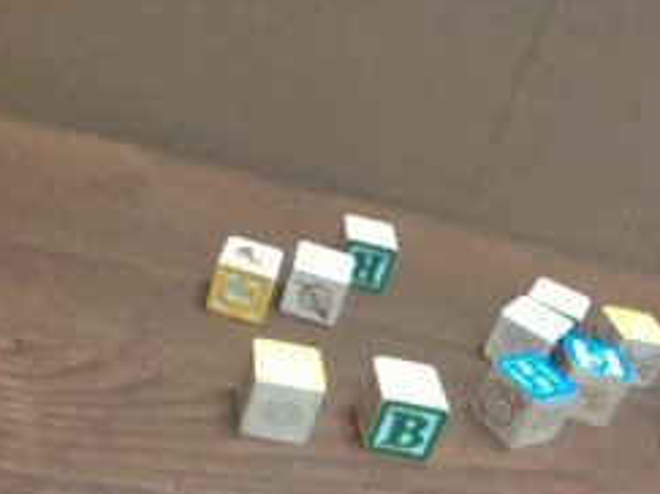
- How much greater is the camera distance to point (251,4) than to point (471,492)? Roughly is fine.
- 20 cm
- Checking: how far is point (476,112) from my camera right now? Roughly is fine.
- 63 cm
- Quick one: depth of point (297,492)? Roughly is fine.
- 36 cm
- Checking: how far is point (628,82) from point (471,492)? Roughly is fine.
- 34 cm
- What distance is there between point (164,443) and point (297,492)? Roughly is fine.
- 6 cm
